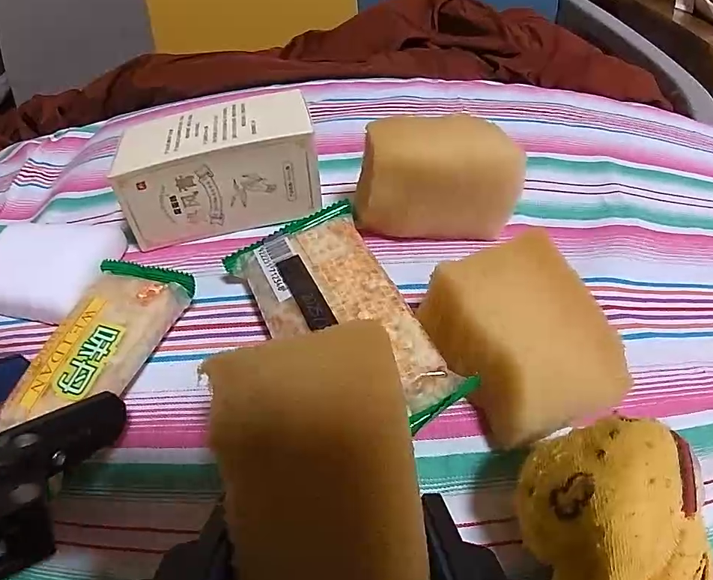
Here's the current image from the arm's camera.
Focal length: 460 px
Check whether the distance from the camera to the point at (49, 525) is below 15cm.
Yes.

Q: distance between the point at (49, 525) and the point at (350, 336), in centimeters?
9.4

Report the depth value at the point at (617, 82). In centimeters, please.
43.0

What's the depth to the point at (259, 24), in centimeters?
72.3

